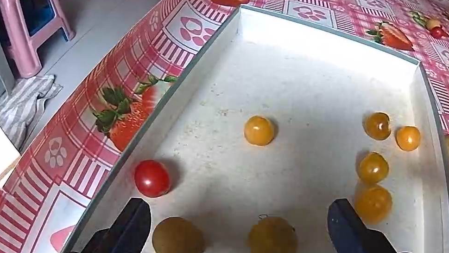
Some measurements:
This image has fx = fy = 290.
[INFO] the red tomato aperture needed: 2.2 cm
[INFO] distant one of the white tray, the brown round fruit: the white tray
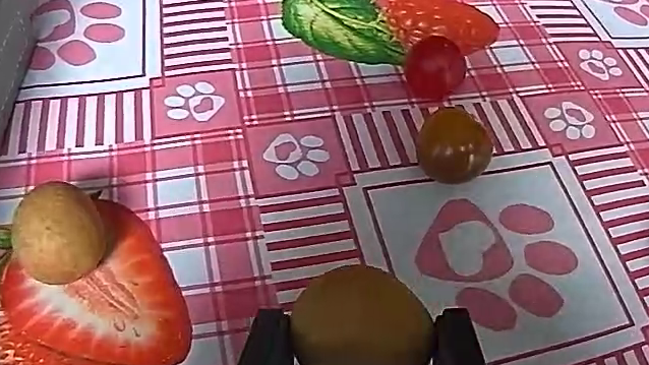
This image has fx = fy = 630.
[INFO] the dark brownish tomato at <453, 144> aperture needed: 2.2 cm
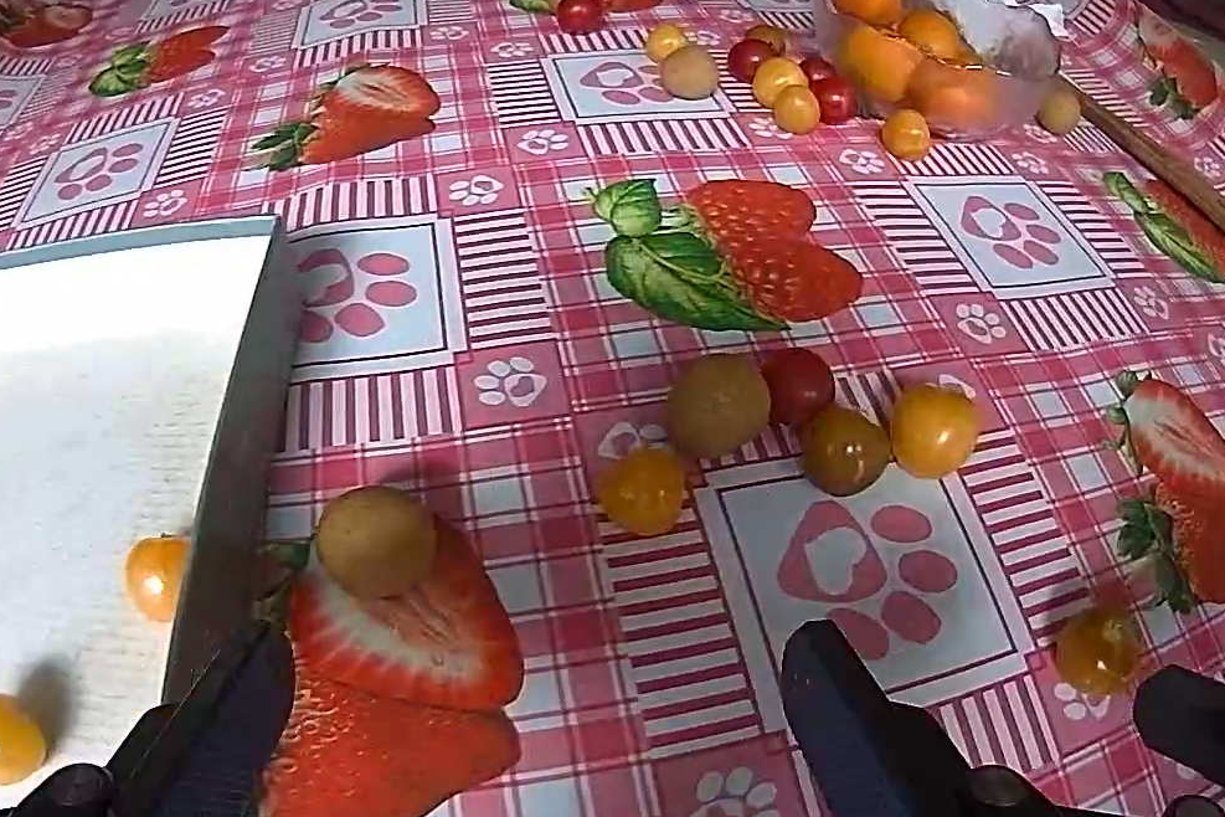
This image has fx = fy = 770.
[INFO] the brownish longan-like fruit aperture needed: 2.8 cm
